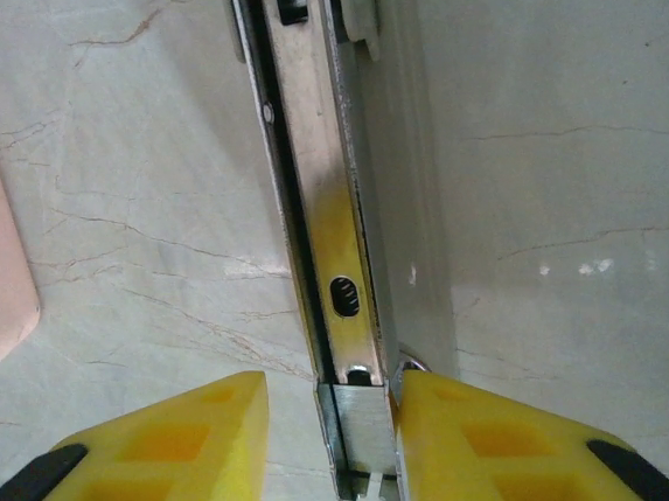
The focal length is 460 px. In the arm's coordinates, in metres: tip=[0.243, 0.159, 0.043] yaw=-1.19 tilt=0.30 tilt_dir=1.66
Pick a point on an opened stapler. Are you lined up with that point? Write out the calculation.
Opened stapler: at (335, 174)
Spot straight below the gripper: (331, 395)
Gap right in the picture ≈ 0.000 m
Gap up in the picture ≈ 0.046 m
Picture right, in the arm's axes = (cos(yaw), sin(yaw)) = (cos(-1.19), sin(-1.19)) = (0.372, -0.928)
Picture up, in the arm's axes = (-sin(yaw), cos(yaw)) = (0.928, 0.372)
Move = gap right × picture right + gap up × picture up = 0.000 × (0.372, -0.928) + 0.046 × (0.928, 0.372) = (0.043, 0.017) m
New position = tip + move = (0.243, 0.159) + (0.043, 0.017) = (0.286, 0.176) m
Length of the move = √(0.043² + 0.017²) = 0.046 m
Lined up (within 0.02 m)? 0.046 ≥ 0.02, so no
